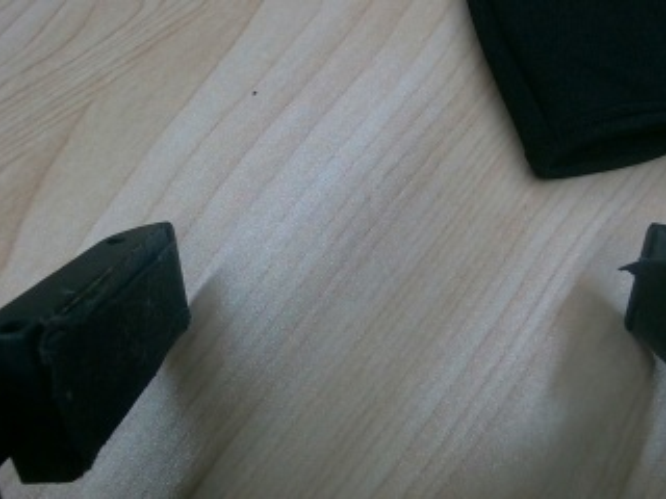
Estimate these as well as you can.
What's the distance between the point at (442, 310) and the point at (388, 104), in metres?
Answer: 0.055m
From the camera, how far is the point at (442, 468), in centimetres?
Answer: 8.3cm
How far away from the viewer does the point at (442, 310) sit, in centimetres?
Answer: 9.4cm
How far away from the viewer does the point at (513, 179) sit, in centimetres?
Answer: 10.5cm
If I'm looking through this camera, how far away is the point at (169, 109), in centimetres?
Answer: 11.9cm
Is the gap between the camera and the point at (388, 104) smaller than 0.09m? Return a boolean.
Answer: false
